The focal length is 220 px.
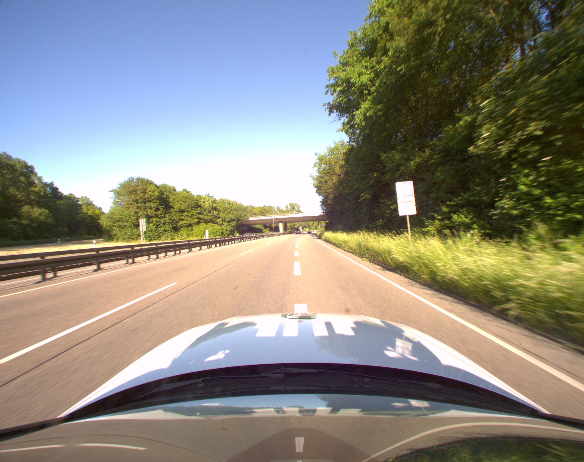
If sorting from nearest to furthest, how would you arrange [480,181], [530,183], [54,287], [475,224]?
[54,287] → [530,183] → [475,224] → [480,181]

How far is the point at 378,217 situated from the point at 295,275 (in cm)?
1470

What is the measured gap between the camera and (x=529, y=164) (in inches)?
262

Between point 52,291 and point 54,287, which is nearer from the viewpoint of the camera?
point 52,291

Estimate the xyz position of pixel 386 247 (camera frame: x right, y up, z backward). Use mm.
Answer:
(3381, -663, -8177)

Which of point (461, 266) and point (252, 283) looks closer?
point (461, 266)

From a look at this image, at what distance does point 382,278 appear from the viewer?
6892 mm

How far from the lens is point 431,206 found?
11.2 metres

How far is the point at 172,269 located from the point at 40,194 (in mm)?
84918

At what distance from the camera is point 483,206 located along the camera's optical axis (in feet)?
28.5

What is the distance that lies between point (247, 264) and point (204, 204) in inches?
2859

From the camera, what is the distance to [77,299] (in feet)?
16.5

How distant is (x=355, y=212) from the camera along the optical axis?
93.4ft

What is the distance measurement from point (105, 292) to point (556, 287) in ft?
29.0

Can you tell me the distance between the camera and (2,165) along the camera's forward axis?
5769cm

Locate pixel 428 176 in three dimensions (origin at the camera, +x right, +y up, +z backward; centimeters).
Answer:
(718, 282, -1180)

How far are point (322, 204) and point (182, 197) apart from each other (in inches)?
1683

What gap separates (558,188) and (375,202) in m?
15.3

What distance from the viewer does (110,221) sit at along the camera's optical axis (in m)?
49.4

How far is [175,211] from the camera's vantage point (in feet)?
226

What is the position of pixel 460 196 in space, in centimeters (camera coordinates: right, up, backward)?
(700, 138, -928)

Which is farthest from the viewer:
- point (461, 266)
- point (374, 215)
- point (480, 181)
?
point (374, 215)

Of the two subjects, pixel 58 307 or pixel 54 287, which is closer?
pixel 58 307
